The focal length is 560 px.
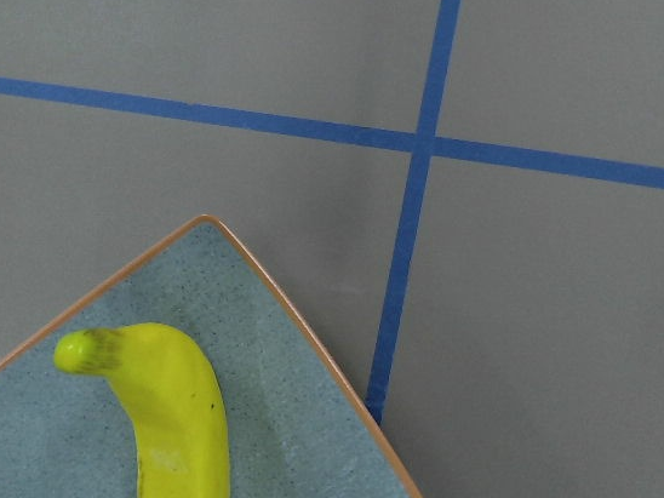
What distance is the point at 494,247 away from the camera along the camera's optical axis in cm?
29.0

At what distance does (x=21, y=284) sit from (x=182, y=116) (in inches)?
5.56

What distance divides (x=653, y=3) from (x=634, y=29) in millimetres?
16

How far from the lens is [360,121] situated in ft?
1.00

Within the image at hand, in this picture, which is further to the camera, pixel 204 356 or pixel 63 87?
pixel 63 87

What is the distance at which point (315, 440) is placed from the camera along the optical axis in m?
0.25

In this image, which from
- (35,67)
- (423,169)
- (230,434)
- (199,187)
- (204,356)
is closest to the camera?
(204,356)

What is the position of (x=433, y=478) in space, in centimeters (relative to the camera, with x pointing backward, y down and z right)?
(-28.8, 11.7, 5.2)

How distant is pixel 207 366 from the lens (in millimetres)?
249

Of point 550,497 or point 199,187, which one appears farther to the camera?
point 199,187

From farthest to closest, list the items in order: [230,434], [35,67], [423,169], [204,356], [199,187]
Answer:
1. [35,67]
2. [199,187]
3. [423,169]
4. [230,434]
5. [204,356]

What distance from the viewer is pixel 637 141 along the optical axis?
281 mm

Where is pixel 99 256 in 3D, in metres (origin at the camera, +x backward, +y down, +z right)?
(-0.326, 0.004, -0.136)

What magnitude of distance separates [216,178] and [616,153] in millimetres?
208

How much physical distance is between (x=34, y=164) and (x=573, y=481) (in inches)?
13.66

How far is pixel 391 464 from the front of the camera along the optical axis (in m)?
0.23

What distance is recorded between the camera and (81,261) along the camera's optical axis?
327 mm

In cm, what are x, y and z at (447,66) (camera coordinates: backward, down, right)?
(-29.8, -9.6, 6.1)

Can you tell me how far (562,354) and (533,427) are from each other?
0.04 m

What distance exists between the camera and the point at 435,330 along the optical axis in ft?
0.96

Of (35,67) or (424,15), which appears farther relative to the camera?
(35,67)

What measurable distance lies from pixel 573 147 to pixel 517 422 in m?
0.14

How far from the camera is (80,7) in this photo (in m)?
0.34
